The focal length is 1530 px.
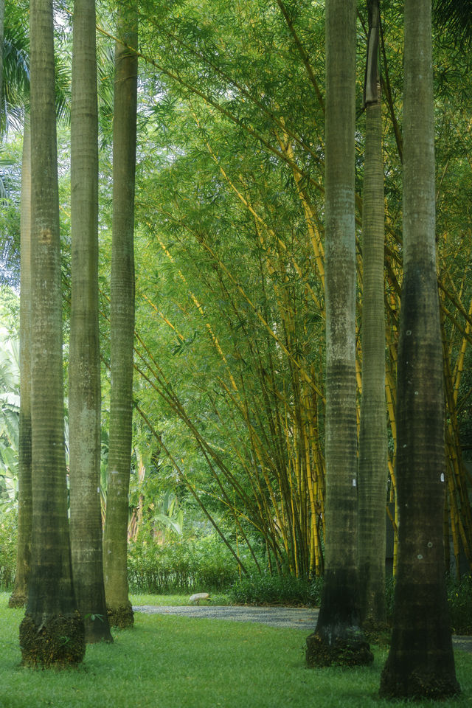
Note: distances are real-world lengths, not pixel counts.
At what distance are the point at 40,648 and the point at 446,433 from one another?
5.59 m

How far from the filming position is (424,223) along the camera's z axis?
8094mm

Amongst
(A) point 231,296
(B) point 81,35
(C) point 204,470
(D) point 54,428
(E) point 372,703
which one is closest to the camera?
(E) point 372,703

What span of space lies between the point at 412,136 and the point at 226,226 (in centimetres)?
758

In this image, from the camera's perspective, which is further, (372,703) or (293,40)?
(293,40)

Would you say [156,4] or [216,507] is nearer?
[156,4]

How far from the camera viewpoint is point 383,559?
11414mm

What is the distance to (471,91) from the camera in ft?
43.5

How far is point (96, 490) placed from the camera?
11.7 m

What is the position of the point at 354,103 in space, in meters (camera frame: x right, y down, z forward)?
(0.78, -1.65, 10.11)

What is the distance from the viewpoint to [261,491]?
19.5 meters

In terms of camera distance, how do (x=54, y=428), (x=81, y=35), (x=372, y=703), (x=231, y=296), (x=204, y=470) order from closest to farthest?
(x=372, y=703) < (x=54, y=428) < (x=81, y=35) < (x=231, y=296) < (x=204, y=470)

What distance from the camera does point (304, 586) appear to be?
18531 millimetres

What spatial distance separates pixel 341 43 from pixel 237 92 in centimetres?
341

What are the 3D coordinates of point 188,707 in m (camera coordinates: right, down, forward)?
(-0.23, 1.74, 7.52)

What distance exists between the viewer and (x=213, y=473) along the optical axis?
1972cm

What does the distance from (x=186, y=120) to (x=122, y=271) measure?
9.52ft

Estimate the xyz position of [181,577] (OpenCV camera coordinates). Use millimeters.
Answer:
(-892, 3632, 24844)

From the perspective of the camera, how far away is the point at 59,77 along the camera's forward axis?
19.2 meters

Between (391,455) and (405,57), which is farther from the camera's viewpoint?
(391,455)

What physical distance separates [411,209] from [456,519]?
7475 millimetres

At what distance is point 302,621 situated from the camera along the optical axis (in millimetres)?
15070

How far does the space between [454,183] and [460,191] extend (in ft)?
0.63
